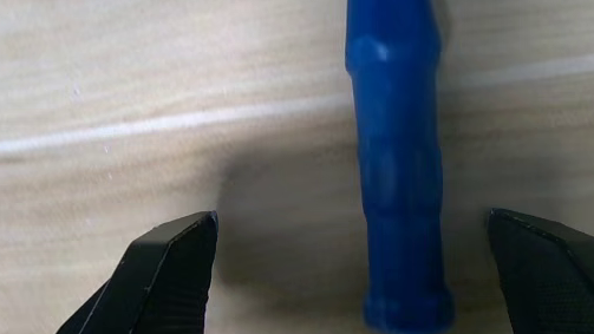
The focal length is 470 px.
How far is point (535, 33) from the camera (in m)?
0.11
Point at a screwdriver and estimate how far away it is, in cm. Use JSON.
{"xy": [397, 137], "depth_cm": 9.6}
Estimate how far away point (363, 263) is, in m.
0.10
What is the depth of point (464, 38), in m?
0.11
